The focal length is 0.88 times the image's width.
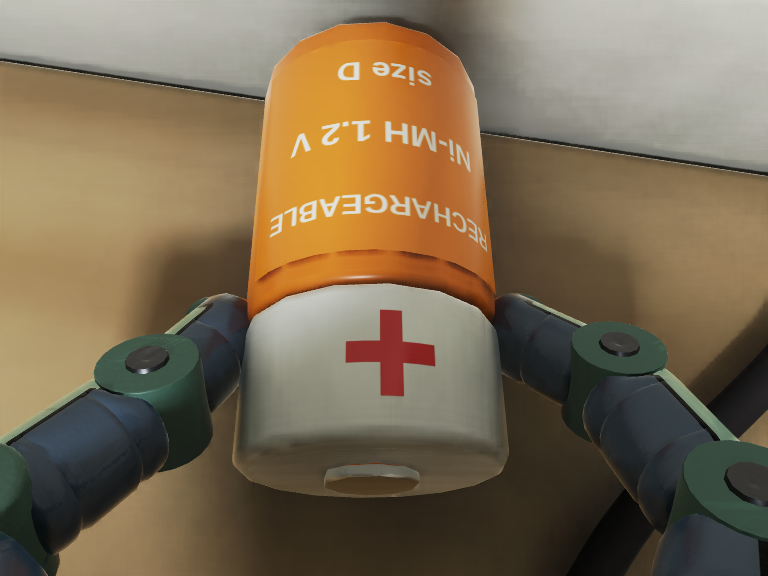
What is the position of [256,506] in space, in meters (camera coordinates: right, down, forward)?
(-0.018, 0.031, 0.096)

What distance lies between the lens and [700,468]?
0.197 ft

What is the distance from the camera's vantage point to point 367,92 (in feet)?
0.287

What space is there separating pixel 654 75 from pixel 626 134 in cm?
1.5

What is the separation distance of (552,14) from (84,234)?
0.085m

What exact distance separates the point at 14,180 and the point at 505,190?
0.088 meters

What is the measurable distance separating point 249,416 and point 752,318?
8.1 centimetres

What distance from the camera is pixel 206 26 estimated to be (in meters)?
0.121

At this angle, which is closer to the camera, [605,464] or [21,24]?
[605,464]

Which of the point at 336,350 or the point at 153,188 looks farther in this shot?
the point at 153,188

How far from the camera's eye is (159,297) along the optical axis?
0.112 metres

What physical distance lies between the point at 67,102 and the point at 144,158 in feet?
0.072

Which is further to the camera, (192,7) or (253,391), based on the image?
(192,7)

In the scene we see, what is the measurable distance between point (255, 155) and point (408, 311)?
63 mm

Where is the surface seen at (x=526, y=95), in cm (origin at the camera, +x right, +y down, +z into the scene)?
(2.5, -3.4, 11.9)

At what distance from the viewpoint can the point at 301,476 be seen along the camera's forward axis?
0.082 m

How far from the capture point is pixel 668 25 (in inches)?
3.98

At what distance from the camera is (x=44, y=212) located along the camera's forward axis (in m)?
0.120

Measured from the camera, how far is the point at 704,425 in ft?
0.214

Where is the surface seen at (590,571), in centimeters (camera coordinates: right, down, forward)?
(2.6, 3.6, 8.6)

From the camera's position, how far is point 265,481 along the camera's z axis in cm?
8.5

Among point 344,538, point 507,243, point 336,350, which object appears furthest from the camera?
point 507,243

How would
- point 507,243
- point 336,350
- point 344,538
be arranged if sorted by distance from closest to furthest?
point 336,350, point 344,538, point 507,243
